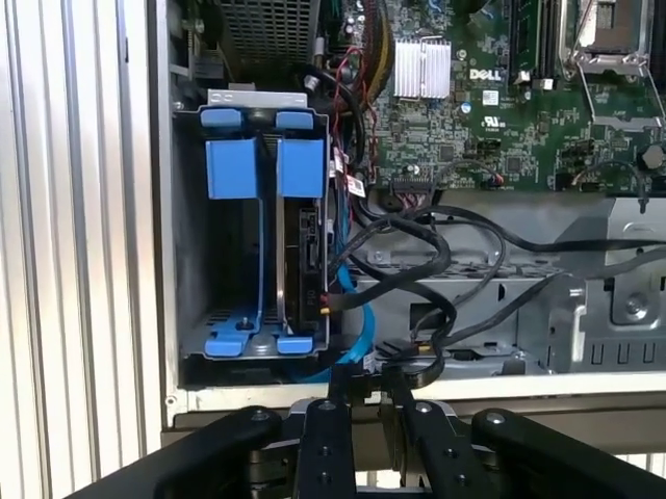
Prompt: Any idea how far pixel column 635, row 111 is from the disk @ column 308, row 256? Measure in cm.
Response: 32.8 cm.

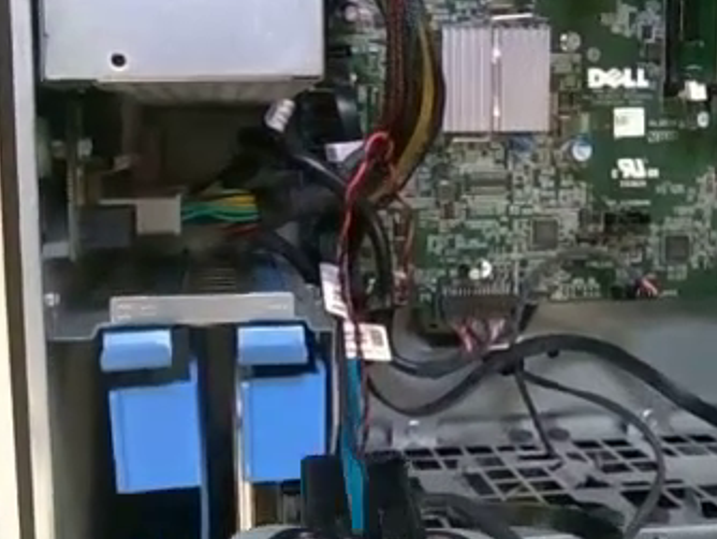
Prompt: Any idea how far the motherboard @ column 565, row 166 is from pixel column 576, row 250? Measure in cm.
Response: 3.4 cm.

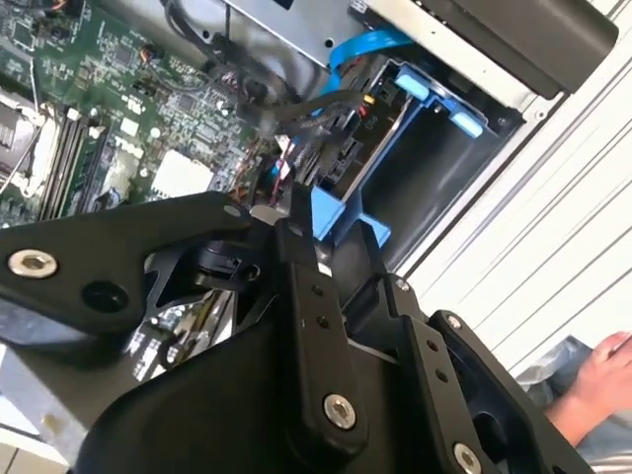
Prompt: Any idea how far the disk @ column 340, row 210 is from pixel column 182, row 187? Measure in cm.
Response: 19.8 cm.

